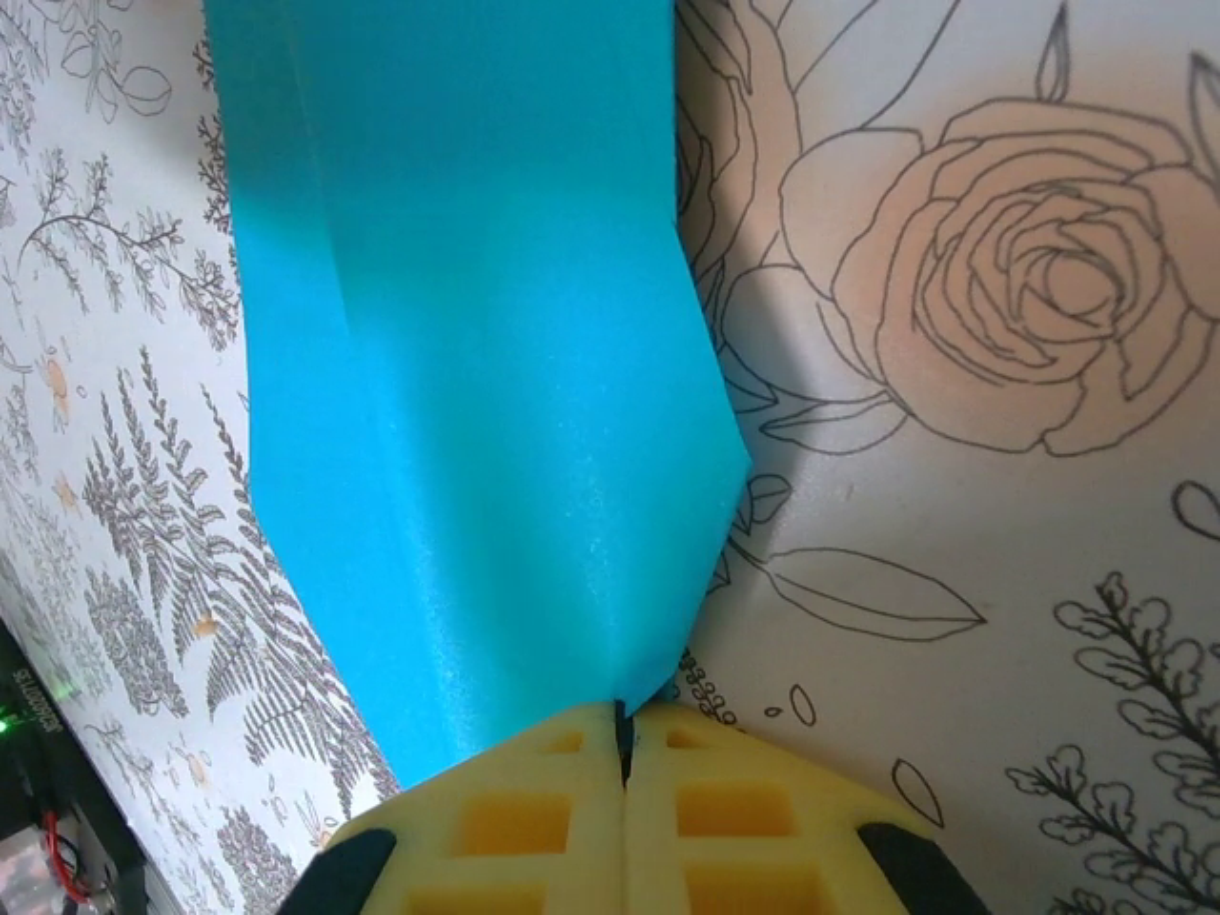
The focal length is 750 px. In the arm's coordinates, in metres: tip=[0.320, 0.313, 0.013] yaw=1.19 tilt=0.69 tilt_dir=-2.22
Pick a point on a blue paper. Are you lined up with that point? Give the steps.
Blue paper: at (498, 456)
Spot straight below the gripper: (637, 730)
Gap right in the picture ~ -0.014 m
Gap up in the picture ~ 0.037 m
Picture right, in the arm's axes = (cos(yaw), sin(yaw)) = (cos(1.19), sin(1.19)) = (0.372, 0.928)
Picture up, in the arm's axes = (-sin(yaw), cos(yaw)) = (-0.928, 0.372)
Move = gap right * picture right + gap up * picture up = -0.014 * (0.372, 0.928) + 0.037 * (-0.928, 0.372) = (-0.040, 0.001) m
New position = tip + move = (0.320, 0.313) + (-0.040, 0.001) = (0.280, 0.314) m
Length of the move = sqrt((-0.040)**2 + 0.001**2) = 0.040 m
Lined up (within 0.02 m)? 0.040 >= 0.02, so no
